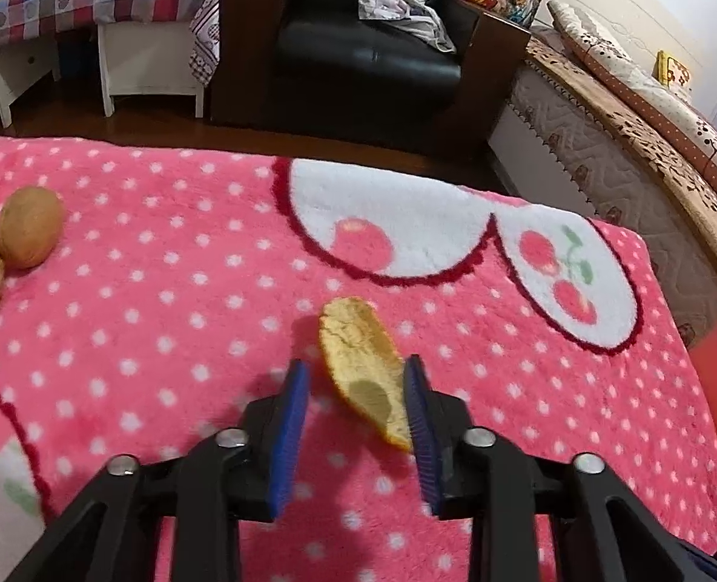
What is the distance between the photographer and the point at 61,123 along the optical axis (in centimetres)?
90.4

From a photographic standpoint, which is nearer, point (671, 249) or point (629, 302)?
point (629, 302)

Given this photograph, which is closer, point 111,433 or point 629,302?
point 111,433

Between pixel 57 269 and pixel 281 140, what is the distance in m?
1.045

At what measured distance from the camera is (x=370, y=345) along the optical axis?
0.137m

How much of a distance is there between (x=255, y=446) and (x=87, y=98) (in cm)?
158.3

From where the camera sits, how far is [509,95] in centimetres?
100.8

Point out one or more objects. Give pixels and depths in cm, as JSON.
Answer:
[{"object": "pink dotted blanket", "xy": [124, 333], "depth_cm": 12.1}, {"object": "black armchair", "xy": [373, 37], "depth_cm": 88.7}]

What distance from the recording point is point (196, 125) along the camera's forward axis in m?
1.020

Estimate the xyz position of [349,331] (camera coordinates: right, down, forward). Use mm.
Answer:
(-3, 15, 137)

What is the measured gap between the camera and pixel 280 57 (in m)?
0.854

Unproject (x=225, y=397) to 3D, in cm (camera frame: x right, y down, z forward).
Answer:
(-4.6, 3.8, 12.0)

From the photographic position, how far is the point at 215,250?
153 mm

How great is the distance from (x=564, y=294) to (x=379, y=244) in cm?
11.5

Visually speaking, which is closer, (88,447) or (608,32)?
(88,447)

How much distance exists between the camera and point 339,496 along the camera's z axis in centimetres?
11.0

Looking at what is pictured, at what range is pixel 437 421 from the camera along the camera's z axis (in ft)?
0.285

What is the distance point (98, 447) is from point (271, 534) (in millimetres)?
64
